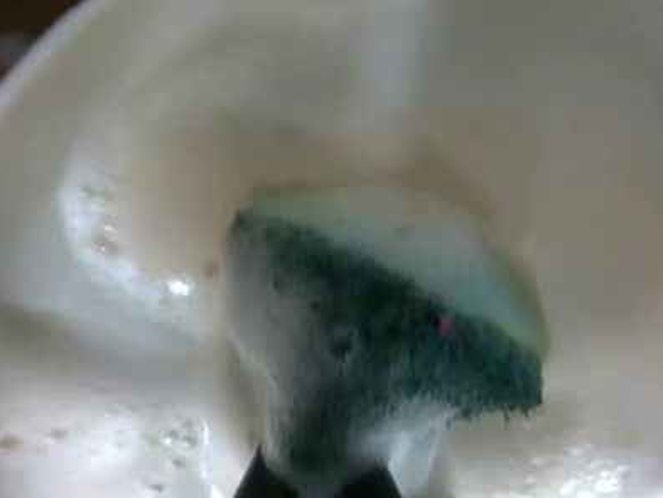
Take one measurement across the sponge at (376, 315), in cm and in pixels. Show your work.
Real size: about 5.0 cm
Opposite edges: (240, 354), (524, 274)
Size in the image = sqrt((524 - 240)^2 + (354 - 274)^2) = 295 px
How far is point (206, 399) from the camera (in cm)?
8.9
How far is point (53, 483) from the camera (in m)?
0.089
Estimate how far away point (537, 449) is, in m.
0.106
